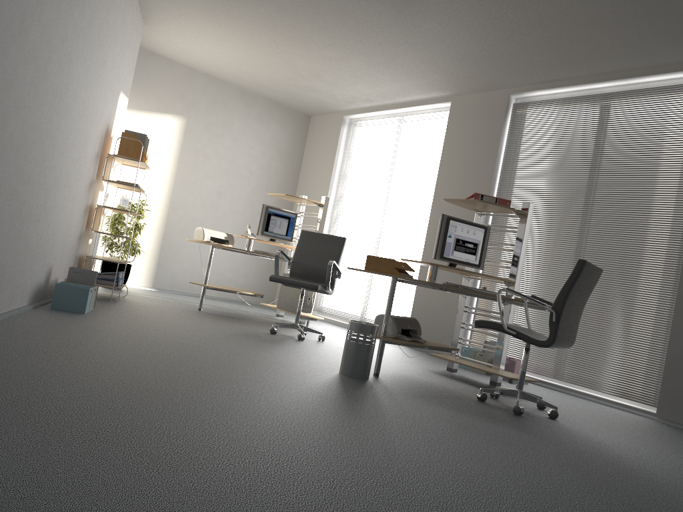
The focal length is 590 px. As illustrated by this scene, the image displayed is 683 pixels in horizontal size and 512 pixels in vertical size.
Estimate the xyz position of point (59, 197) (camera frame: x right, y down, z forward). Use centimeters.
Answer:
(-213, -44, 446)

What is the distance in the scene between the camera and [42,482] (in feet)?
4.90

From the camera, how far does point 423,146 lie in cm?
731

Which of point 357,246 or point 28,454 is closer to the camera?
point 28,454

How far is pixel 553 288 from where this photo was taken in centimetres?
569

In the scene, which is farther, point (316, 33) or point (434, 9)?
point (316, 33)

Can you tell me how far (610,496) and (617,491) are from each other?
122 mm

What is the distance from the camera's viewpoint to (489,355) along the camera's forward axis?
221 inches

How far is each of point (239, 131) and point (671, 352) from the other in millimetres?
6044

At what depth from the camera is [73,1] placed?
383cm

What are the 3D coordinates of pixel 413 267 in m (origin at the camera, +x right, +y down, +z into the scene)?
(0.86, 0.13, 7.10)

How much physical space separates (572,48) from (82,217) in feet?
15.2

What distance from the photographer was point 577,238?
5.58m

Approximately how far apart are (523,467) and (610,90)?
173 inches

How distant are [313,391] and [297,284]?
2.23 meters

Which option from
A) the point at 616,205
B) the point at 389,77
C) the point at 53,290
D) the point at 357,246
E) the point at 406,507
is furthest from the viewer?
the point at 357,246

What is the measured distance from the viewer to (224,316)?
20.6ft

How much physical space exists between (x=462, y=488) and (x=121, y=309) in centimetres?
390

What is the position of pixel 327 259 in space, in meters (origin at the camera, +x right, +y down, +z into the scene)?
(-0.14, 0.03, 5.90)

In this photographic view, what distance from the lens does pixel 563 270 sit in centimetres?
564

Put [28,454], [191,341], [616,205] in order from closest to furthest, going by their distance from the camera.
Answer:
[28,454] < [191,341] < [616,205]

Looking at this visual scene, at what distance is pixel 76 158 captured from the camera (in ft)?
15.6

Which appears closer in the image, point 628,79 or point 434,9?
point 434,9
